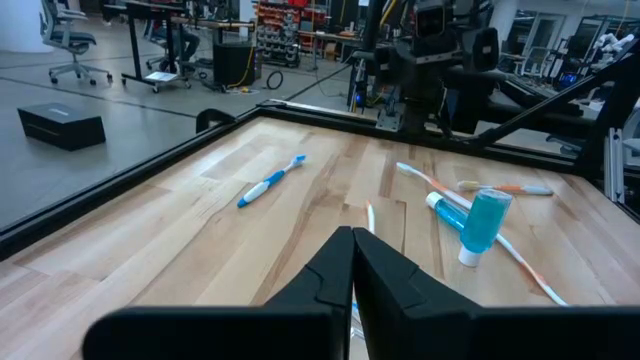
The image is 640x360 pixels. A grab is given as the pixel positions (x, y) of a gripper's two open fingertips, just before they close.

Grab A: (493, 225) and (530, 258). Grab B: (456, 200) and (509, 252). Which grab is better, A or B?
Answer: B

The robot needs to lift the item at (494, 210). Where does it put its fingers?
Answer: [[460, 210], [501, 242]]

